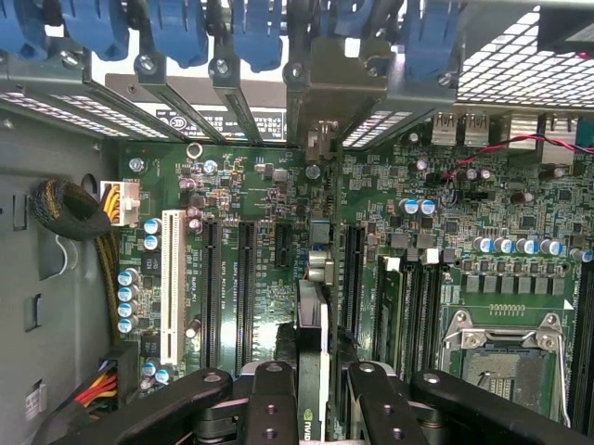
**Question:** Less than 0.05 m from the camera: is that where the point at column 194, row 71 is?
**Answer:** no

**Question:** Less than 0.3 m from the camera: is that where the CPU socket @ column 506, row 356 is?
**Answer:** yes

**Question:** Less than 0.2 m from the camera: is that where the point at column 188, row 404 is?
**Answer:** yes

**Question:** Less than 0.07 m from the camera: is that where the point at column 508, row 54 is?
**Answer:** no

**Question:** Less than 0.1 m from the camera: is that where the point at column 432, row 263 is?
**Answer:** no

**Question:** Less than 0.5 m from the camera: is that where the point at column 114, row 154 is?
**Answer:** yes

